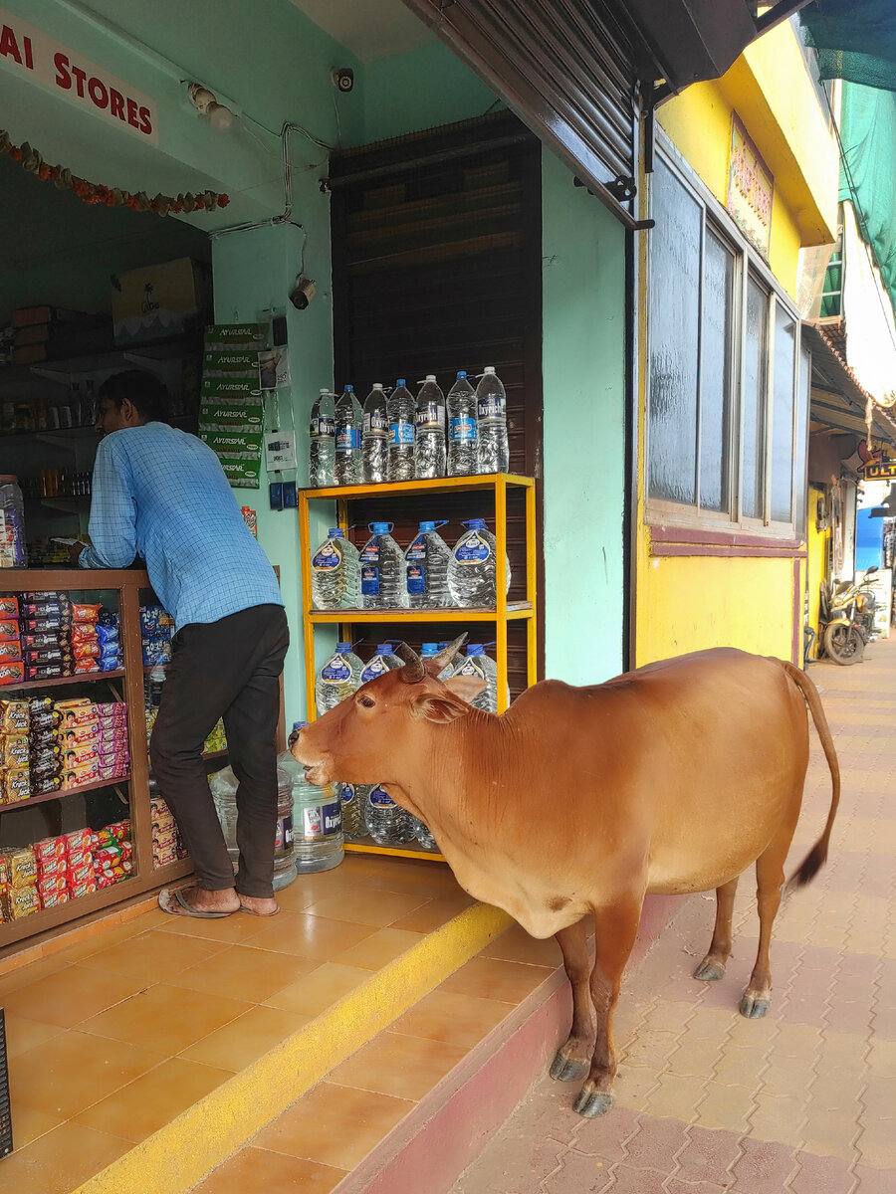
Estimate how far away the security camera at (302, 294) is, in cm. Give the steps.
Endpoints: (310, 278), (295, 309)
Physical size ~ 15.4 cm
Size in the image = sqrt((310 - 295)**2 + (309 - 278)**2) = 34 px
Focal length ~ 910 px
Distance from the camera = focal length * physical size / size in the image = 910 * 15.4 / 34 = 412.2 cm
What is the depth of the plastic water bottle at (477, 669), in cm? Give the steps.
Endpoints: (478, 644), (479, 709)
Physical size ~ 27.0 cm
Size in the image = sqrt((479 - 478)**2 + (709 - 644)**2) = 65 px
Distance from the camera = focal length * physical size / size in the image = 910 * 27.0 / 65 = 378.0 cm
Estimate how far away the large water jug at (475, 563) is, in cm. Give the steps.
Endpoints: (479, 518), (479, 608)
Physical size ~ 37.1 cm
Size in the image = 608 - 518 = 90 px
Distance from the camera = focal length * physical size / size in the image = 910 * 37.1 / 90 = 375.1 cm
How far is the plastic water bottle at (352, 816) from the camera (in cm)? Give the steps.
Endpoints: (354, 785), (353, 840)
Physical size ~ 25.1 cm
Size in the image = sqrt((354 - 353)**2 + (840 - 785)**2) = 55 px
Distance from the camera = focal length * physical size / size in the image = 910 * 25.1 / 55 = 415.3 cm
